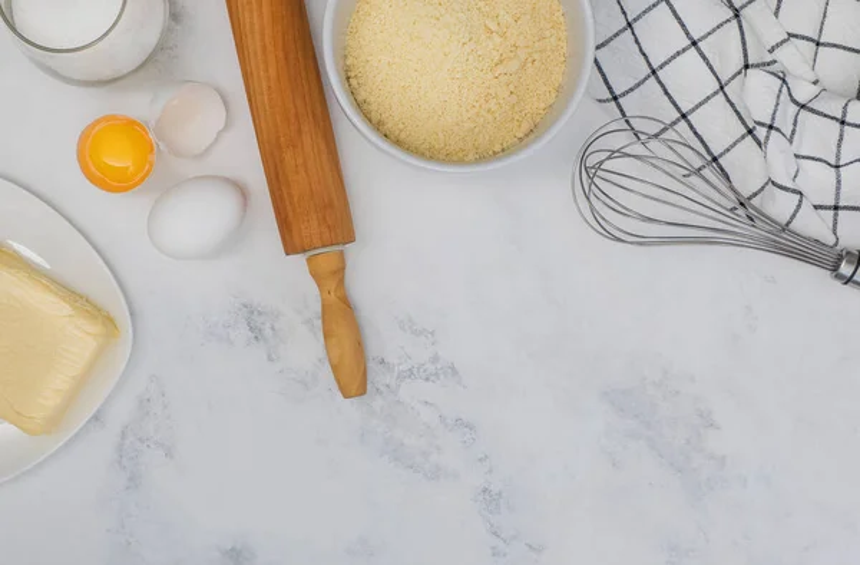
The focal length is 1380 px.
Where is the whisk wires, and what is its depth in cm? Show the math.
Pixel: (674, 195)
Edges: (579, 158), (840, 261)
Span in pixels = √((840 − 579)² + (261 − 158)²) = 281 px
Real span ≈ 16.3 cm
Distance from the camera = focal length × real span ÷ span in pixels = 1380 × 16.3 ÷ 281 = 80.0 cm
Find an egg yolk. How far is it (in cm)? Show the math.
Pixel: (116, 154)
Edges: (80, 136), (151, 169)
Span in pixels = √((151 − 80)² + (169 − 136)²) = 78 px
Real span ≈ 4.3 cm
Distance from the camera = focal length × real span ÷ span in pixels = 1380 × 4.3 ÷ 78 = 76.1 cm
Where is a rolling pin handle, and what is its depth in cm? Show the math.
Pixel: (340, 323)
Edges: (324, 251), (354, 397)
Span in pixels = √((354 − 324)² + (397 − 251)²) = 149 px
Real span ≈ 8.4 cm
Distance from the camera = focal length × real span ÷ span in pixels = 1380 × 8.4 ÷ 149 = 77.8 cm
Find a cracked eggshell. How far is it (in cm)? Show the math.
Pixel: (187, 118)
Edges: (156, 141), (218, 93)
Span in pixels = √((218 − 156)² + (141 − 93)²) = 78 px
Real span ≈ 4.4 cm
Distance from the camera = focal length × real span ÷ span in pixels = 1380 × 4.4 ÷ 78 = 77.8 cm
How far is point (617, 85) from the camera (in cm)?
78.6
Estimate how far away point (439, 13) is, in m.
0.726
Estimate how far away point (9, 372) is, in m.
0.767
